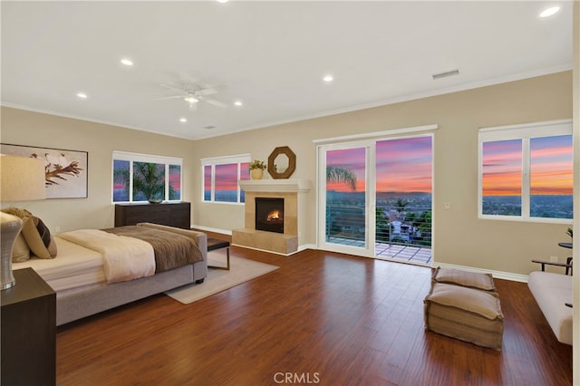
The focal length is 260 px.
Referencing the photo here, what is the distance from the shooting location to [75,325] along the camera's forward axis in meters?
2.41

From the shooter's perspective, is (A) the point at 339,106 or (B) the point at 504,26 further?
(A) the point at 339,106

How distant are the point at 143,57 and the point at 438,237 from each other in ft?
16.2

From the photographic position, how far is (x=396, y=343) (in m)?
2.19

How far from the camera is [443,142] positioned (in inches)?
163

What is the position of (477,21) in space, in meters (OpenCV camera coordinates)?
(1.78, -1.63, 2.46)

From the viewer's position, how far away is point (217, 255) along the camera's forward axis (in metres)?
4.86

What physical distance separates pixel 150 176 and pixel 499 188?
25.3 ft

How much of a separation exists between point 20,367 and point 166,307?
63.8 inches

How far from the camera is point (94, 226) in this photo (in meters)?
6.01

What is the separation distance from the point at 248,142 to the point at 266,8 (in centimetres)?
454

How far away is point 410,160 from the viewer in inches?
221

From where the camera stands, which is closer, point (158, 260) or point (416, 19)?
point (416, 19)

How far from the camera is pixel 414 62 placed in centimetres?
325

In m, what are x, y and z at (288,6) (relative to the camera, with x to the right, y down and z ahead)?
(-0.01, -1.64, 2.28)

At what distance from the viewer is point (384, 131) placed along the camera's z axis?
466cm

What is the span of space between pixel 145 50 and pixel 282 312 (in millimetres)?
3319

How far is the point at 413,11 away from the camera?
233 cm

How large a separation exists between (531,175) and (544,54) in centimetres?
153

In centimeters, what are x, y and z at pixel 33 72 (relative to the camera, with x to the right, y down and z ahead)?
(-356, -166, 359)

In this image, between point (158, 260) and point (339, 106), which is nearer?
point (158, 260)

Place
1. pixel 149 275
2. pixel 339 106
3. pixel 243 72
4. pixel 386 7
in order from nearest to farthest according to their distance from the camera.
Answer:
pixel 386 7, pixel 149 275, pixel 243 72, pixel 339 106

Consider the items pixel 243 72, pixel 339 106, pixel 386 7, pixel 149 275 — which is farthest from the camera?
pixel 339 106
